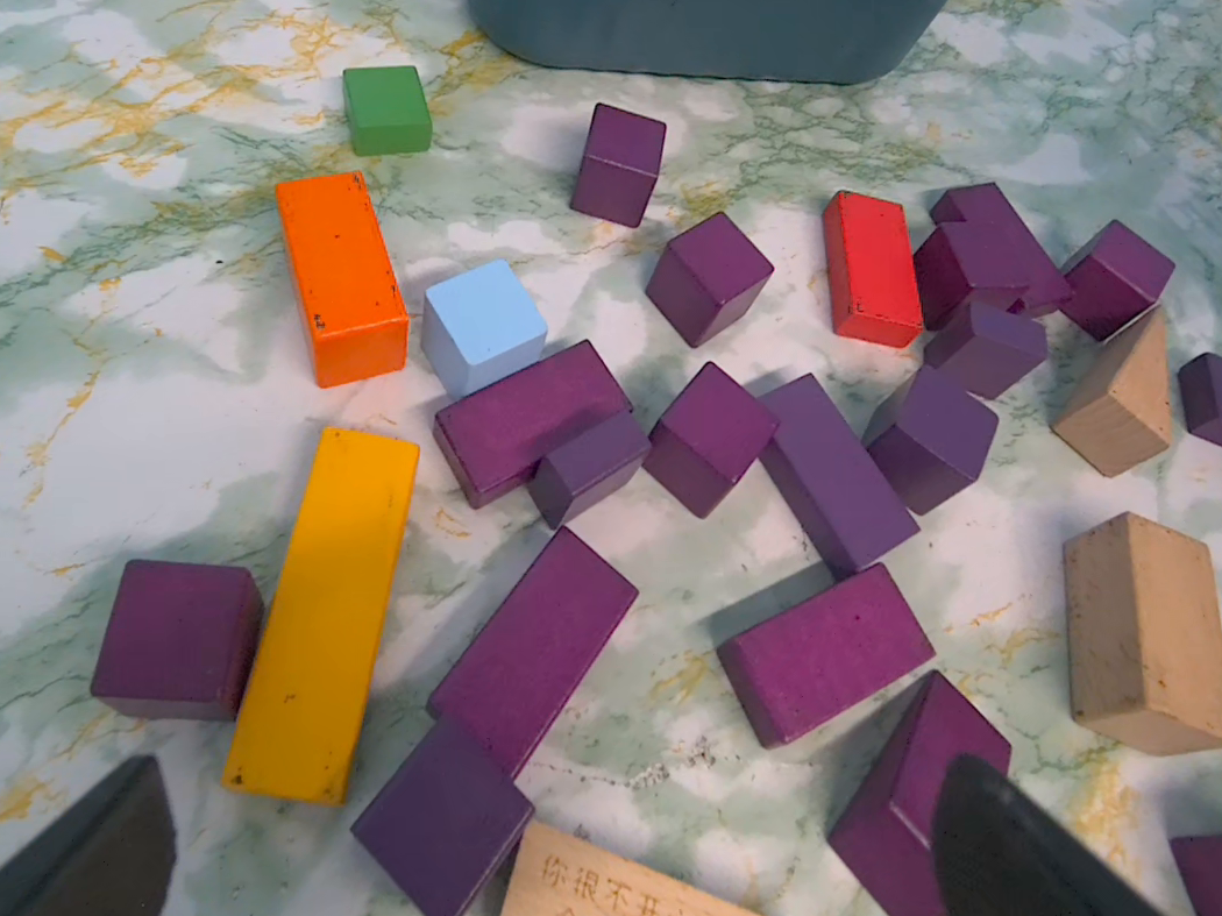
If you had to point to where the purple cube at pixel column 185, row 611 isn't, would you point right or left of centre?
right

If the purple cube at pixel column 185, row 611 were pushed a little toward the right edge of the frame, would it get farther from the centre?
no

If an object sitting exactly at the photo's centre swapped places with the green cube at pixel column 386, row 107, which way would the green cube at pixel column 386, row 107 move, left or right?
right

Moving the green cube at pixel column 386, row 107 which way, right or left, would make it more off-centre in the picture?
left

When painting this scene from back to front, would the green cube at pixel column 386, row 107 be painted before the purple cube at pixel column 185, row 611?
yes

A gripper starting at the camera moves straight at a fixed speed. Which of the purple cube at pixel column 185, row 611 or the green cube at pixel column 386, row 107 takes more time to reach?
the green cube

